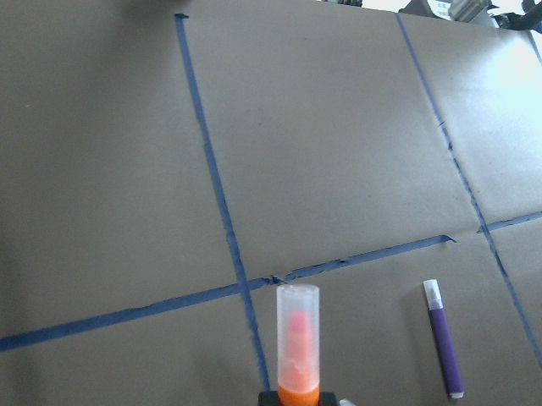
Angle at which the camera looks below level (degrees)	57 deg
